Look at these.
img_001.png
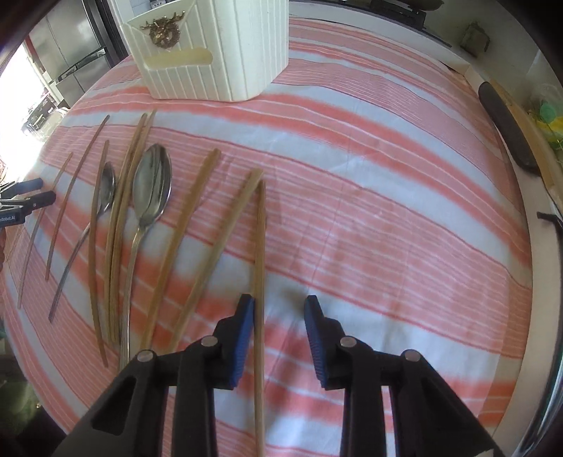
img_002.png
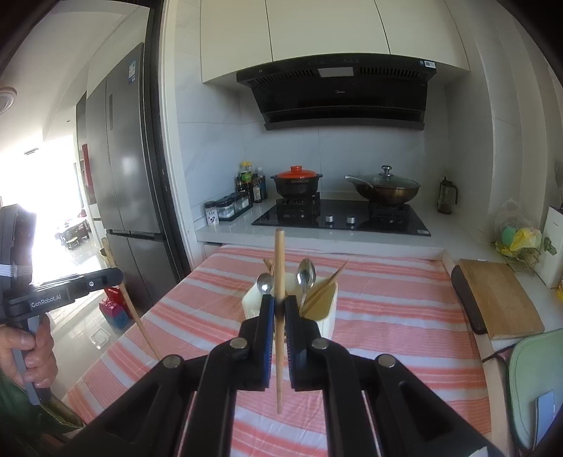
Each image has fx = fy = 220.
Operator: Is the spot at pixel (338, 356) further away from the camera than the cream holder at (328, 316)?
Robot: no
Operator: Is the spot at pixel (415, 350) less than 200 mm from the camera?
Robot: no
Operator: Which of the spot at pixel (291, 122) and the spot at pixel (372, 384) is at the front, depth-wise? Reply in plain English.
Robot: Of the spot at pixel (291, 122) and the spot at pixel (372, 384), nearest the camera position is the spot at pixel (372, 384).
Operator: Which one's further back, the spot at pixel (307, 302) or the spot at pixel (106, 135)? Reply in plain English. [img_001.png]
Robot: As for the spot at pixel (307, 302) and the spot at pixel (106, 135), the farther away is the spot at pixel (106, 135).
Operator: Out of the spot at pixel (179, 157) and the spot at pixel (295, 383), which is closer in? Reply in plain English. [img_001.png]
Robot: Weighing the spot at pixel (179, 157) against the spot at pixel (295, 383) for camera distance, the nearer is the spot at pixel (295, 383).
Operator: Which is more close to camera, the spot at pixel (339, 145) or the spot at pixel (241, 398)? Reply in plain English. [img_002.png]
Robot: Between the spot at pixel (339, 145) and the spot at pixel (241, 398), the lens is nearest to the spot at pixel (241, 398).
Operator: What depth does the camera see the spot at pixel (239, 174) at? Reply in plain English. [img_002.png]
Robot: The spot at pixel (239, 174) has a depth from the camera of 1223 mm.
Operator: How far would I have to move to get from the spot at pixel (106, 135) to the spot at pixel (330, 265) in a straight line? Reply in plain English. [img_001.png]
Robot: Going straight from the spot at pixel (106, 135) to the spot at pixel (330, 265) covers 291 mm.
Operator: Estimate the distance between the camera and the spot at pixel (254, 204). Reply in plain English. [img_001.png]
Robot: The depth of the spot at pixel (254, 204) is 144 mm.
